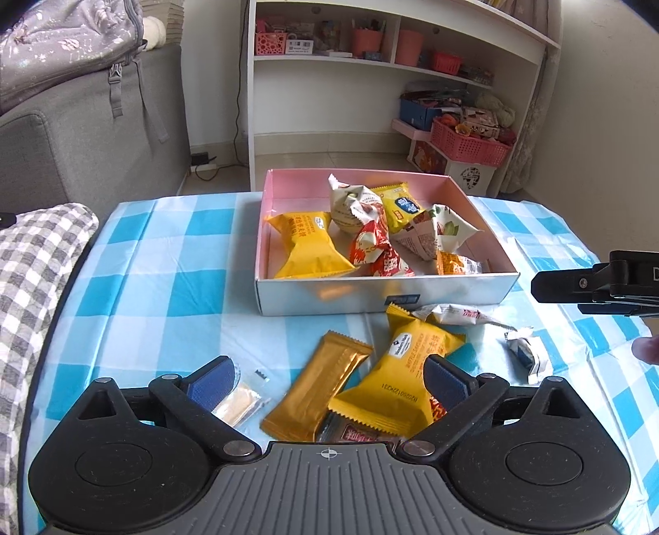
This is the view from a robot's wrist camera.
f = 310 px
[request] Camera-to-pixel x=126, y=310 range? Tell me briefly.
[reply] Roughly 10.0 inches.
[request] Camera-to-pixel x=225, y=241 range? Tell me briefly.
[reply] Roughly 13.0 inches.
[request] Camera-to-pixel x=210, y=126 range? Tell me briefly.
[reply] Roughly 40.2 inches.
